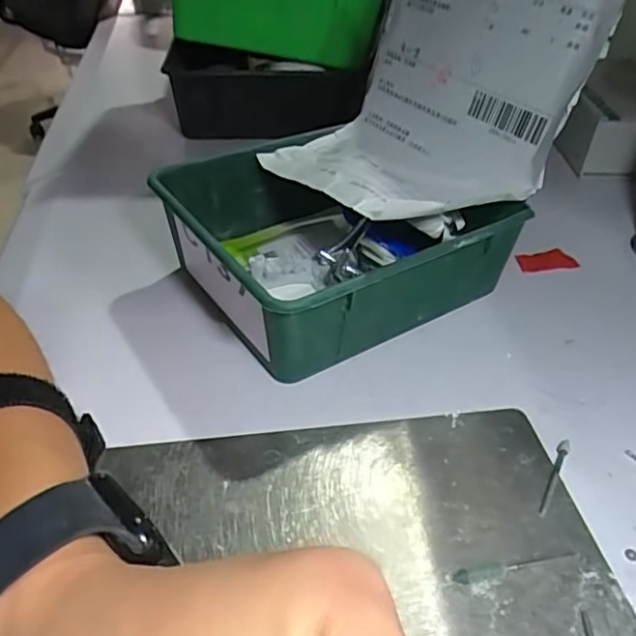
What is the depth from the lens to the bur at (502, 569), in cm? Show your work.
Edges: (450, 579), (577, 555)
Physical size across the view ≈ 5.1 cm
Size in the image = √((577 − 450)² + (579 − 555)²) = 129 px
Focal length ≈ 600 px
Distance = focal length × physical size ÷ size in the image = 600 × 5.1 ÷ 129 = 23.7 cm
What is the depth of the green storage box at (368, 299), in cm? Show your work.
Edges: (239, 335), (528, 204)
Physical size across the view ≈ 18.9 cm
Size in the image = √((528 − 239)² + (335 − 204)²) = 317 px
Distance = focal length × physical size ÷ size in the image = 600 × 18.9 ÷ 317 = 35.8 cm
